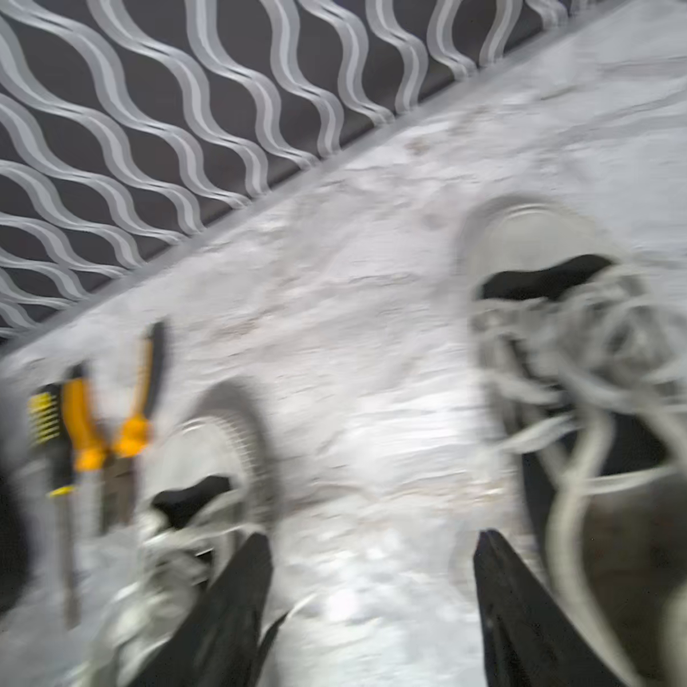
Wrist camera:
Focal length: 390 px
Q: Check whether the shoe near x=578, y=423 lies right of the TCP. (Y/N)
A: Y
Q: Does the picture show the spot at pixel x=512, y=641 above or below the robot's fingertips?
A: below
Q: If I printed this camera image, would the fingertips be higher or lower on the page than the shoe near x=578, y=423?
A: lower
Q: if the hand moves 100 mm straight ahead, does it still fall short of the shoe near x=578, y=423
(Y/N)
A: N
